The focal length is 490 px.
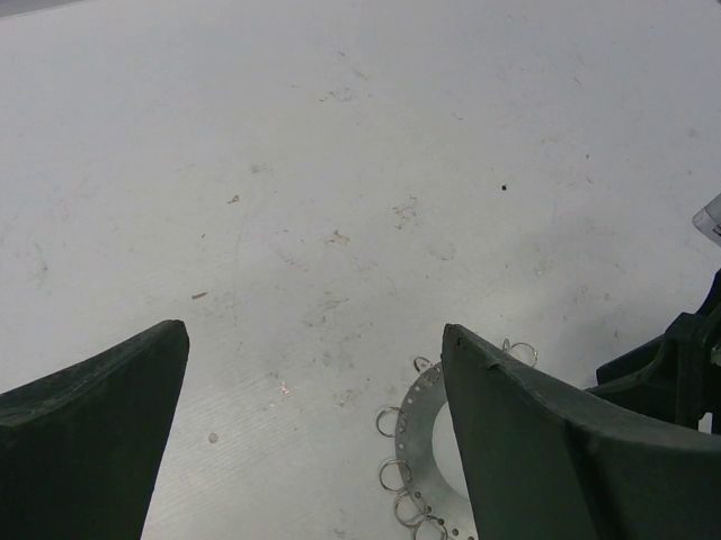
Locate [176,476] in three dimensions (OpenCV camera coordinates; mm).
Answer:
(-127, 142, 325)

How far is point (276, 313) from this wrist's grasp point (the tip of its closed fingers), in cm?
24.2

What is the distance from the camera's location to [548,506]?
0.078m

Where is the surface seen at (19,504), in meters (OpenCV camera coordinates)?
(-0.050, 0.034, 0.067)

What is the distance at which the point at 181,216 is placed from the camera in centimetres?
40.6

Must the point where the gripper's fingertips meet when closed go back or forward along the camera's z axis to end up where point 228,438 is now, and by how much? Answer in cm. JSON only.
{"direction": "forward", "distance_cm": 19.2}

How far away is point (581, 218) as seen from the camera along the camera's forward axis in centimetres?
46.7

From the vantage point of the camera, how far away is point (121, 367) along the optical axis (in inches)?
3.94

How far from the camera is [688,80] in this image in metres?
0.570

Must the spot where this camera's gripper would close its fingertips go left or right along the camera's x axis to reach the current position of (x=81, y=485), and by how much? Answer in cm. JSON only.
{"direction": "left", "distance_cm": 3.6}

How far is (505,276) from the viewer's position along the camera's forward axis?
43.0 centimetres

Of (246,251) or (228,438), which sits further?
(246,251)

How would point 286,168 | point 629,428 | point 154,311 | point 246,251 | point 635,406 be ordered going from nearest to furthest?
point 629,428 → point 635,406 → point 154,311 → point 246,251 → point 286,168

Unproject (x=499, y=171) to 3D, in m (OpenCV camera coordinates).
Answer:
(0.132, -0.094, 0.476)

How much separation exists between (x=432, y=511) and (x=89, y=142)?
41.6 cm

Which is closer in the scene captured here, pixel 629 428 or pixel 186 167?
pixel 629 428

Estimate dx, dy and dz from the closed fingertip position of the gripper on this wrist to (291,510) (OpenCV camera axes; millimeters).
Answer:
(-33, 146, 179)

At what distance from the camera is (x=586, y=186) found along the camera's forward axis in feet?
1.590

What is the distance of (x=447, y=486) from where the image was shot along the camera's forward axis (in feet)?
1.150

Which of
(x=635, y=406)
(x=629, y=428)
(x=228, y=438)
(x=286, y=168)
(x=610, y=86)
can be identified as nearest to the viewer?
(x=629, y=428)

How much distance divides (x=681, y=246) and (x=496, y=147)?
7.64 inches

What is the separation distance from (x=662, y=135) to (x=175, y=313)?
1.697 feet

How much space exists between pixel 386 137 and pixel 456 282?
15.8cm

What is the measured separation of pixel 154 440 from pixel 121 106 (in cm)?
41.7

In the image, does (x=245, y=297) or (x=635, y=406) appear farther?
(x=245, y=297)

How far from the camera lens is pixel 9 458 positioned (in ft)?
0.213

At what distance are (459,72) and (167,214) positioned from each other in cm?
33.5
